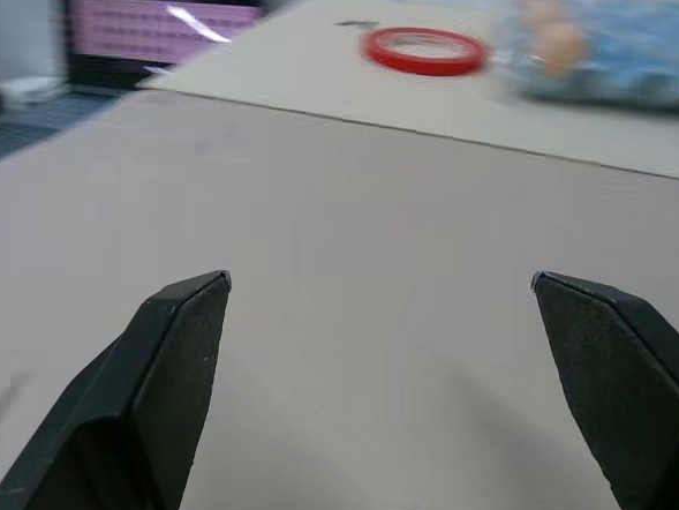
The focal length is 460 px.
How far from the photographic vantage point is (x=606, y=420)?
0.247 feet

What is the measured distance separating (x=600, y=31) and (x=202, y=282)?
1.239ft

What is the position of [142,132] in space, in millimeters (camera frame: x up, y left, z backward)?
(73, 118, -271)

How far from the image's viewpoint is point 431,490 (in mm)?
112

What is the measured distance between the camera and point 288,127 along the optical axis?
11.07 inches

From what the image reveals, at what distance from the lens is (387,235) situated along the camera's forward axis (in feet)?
0.657

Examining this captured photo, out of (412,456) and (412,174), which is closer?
(412,456)

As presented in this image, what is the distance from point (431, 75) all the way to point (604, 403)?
34.1 centimetres

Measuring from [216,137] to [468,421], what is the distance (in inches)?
8.37

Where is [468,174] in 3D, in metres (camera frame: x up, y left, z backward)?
(0.043, -0.069, -0.244)

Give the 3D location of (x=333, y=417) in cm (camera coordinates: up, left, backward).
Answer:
(-4.5, 0.2, -12.6)

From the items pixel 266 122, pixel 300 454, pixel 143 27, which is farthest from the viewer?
pixel 143 27

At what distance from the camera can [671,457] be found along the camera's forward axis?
0.062m

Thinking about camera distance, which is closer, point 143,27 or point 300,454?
point 300,454

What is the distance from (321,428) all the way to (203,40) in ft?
2.138

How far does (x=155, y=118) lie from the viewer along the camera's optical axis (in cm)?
28.7

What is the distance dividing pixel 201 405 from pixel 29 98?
0.831 meters

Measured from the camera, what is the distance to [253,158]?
0.250m

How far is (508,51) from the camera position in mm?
333

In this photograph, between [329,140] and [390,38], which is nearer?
[329,140]

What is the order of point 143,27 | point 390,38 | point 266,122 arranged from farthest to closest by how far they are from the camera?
1. point 143,27
2. point 390,38
3. point 266,122

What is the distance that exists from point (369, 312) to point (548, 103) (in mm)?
254

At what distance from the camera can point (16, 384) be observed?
0.133 metres
